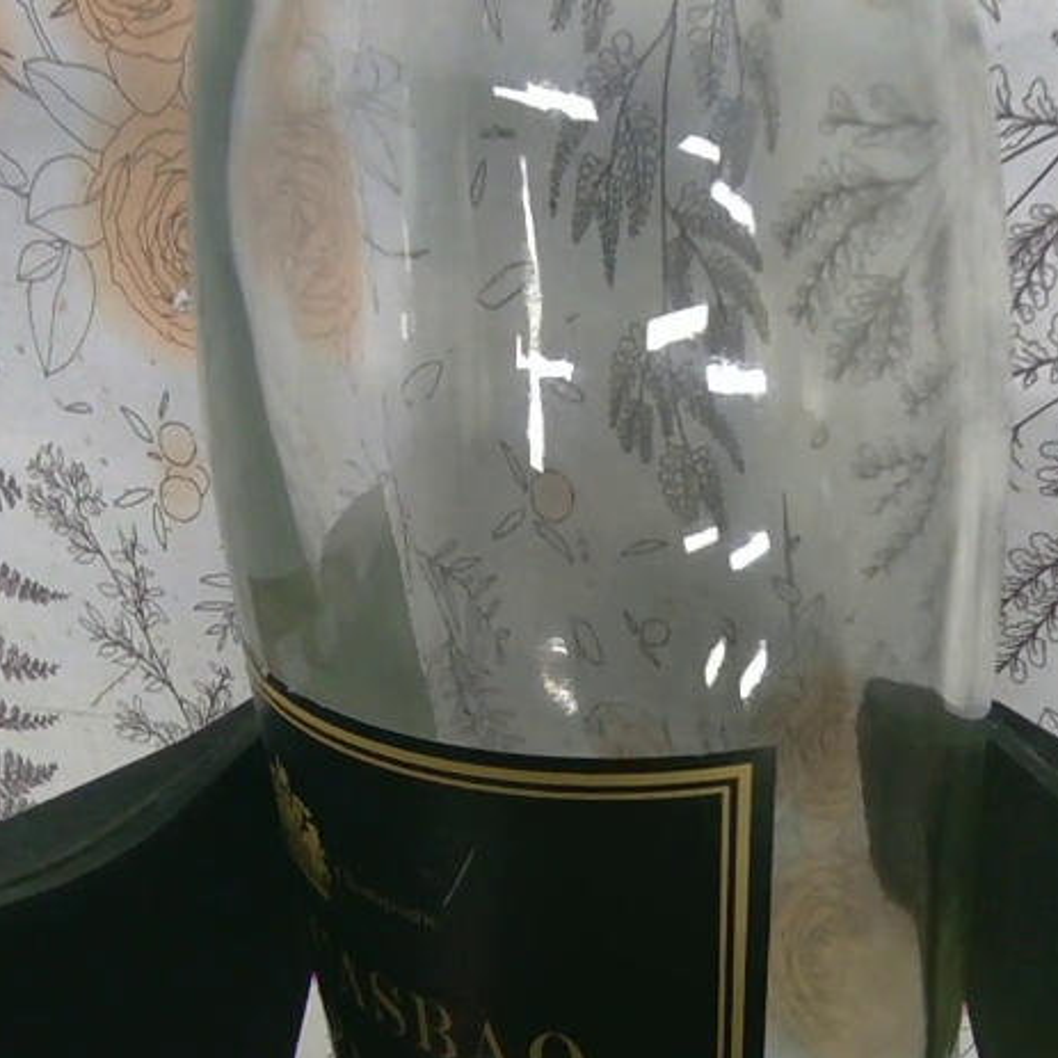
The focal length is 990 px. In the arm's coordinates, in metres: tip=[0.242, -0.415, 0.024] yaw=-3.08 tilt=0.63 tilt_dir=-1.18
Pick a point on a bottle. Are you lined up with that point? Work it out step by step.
Bottle: at (602, 284)
Where the gripper would land, going straight down: (644, 682)
Error right in the picture: about -0.006 m
Error up in the picture: about 0.059 m
Picture right, in the arm's axes = (cos(yaw), sin(yaw)) = (cos(-3.08), sin(-3.08)) = (-0.998, -0.062)
Picture up, in the arm's axes = (-sin(yaw), cos(yaw)) = (0.062, -0.998)
Move = error right * picture right + error up * picture up = -0.006 * (-0.998, -0.062) + 0.059 * (0.062, -0.998) = (0.010, -0.059) m
Goal = tip + move = (0.242, -0.415) + (0.010, -0.059) = (0.252, -0.474) m
Length of the move = sqrt(0.010^2 + (-0.059)^2) = 0.060 m
Lined up (within 0.02 m)? 0.060 >= 0.02, so no
